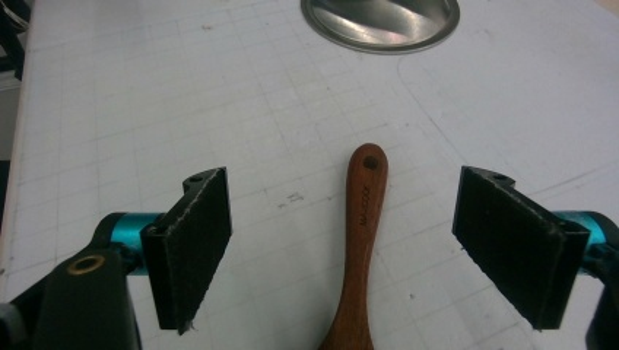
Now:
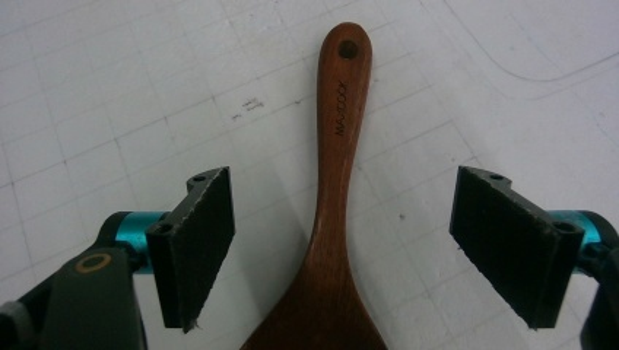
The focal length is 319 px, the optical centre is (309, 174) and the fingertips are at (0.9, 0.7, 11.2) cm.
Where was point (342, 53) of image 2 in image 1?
[366, 165]
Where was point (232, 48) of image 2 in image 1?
[282, 155]
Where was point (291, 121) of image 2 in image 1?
[324, 212]
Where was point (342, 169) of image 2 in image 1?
[364, 252]
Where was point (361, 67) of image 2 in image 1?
[380, 176]
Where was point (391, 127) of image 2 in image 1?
[403, 222]
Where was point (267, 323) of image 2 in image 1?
out of view
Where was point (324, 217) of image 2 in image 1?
[350, 288]
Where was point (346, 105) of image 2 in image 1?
[369, 203]
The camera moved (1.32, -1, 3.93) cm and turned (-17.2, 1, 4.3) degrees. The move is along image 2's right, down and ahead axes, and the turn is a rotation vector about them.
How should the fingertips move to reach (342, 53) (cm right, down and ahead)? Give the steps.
Same point in image 1: (366, 165)
Lens distortion: small
With the camera's turn undone = (366, 165) rotated by (17.2, -1, -4.3) degrees = (359, 61)
Disparity in x = 359 − 342 = 17 px
Pixels from centre = 359 − 309 = 50 px
Depth = (focal length × move right − pixels from centre × move ahead) ÷ disparity = (319 × 1.32 − 50 × 3.93) ÷ 17 = (421.08 − 196.5) ÷ 17 = 224.58 ÷ 17 = 13.2 cm
Right of the camera = (x − centre x) × depth ÷ focal length = (342 − 309) × 13.2 ÷ 319 = 1.4 cm
Down from the camera = (y − centre y) × depth ÷ focal length = (53 − 174) × 13.2 ÷ 319 = -5.0 cm
From the fingertips = (right, down, depth) − fingertips = (1.4, -5.0, 13.2) − (0.9, 0.7, 11.2) = (0.5, -5.7, 2.0) cm
Between the fingers? no
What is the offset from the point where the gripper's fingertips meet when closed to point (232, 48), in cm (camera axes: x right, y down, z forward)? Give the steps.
Same point in image 1: (282, 155)
Lens distortion: small
With the camera's turn undone = (282, 155) rotated by (17.2, -1, -4.3) degrees = (269, 57)
Disparity in x = 269 − 232 = 37 px
Pixels from centre = 269 − 309 = -40 px
Depth = (focal length × move right − pixels from centre × move ahead) ÷ disparity = (319 × 1.32 − (-40) × 3.93) ÷ 37 = (421.08 − (-157.2)) ÷ 37 = 578.28 ÷ 37 = 15.6 cm
Right of the camera = (x − centre x) × depth ÷ focal length = (232 − 309) × 15.6 ÷ 319 = -3.8 cm
Down from the camera = (y − centre y) × depth ÷ focal length = (48 − 174) × 15.6 ÷ 319 = -6.2 cm
From the fingertips = (right, down, depth) − fingertips = (-3.8, -6.2, 15.6) − (0.9, 0.7, 11.2) = (-4.7, -6.9, 4.4) cm
Between the fingers? no
